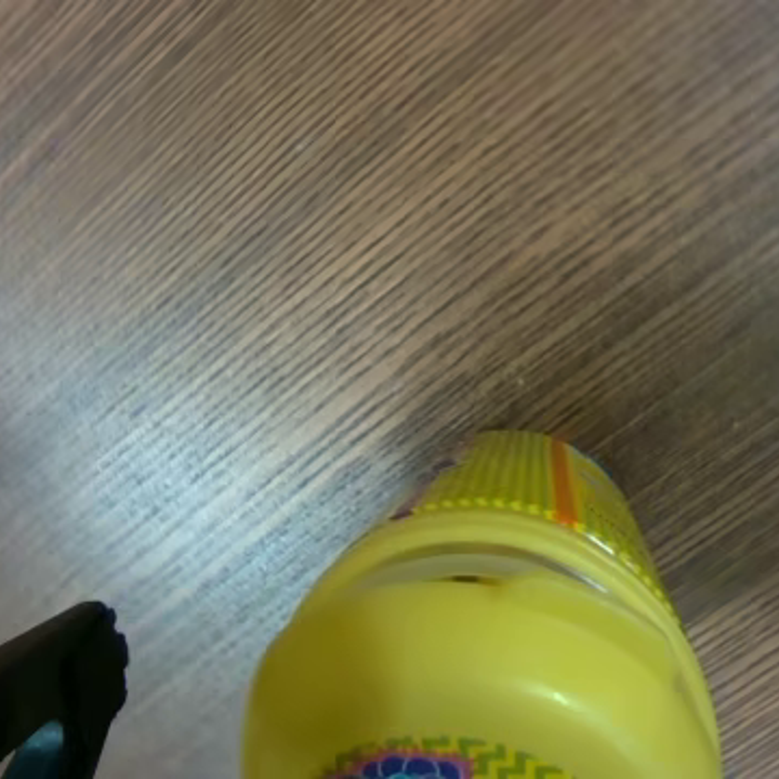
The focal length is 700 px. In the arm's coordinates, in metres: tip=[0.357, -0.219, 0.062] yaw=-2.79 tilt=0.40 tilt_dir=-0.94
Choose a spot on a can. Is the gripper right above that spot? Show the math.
Can: pixel (481, 656)
Where the gripper would land: (467, 639)
Gap right in the image ~ 0.004 m
Gap up in the image ~ 0.009 m, ignoring height (the point only appears below the landing spot because of the viewpoint)
Image right, in the arm's axes = (cos(yaw), sin(yaw)) = (cos(-2.79), sin(-2.79)) = (-0.939, -0.344)
Image up, in the arm's axes = (-sin(yaw), cos(yaw)) = (0.344, -0.939)
Move = gap right * image right + gap up * image up = 0.004 * (-0.939, -0.344) + 0.009 * (0.344, -0.939) = (-0.001, -0.010) m
New position = tip + move = (0.357, -0.219) + (-0.001, -0.010) = (0.356, -0.229) m
Length of the move = sqrt((-0.001)**2 + (-0.010)**2) = 0.010 m
Lined up (within 0.02 m)? 0.010 < 0.02, so yes
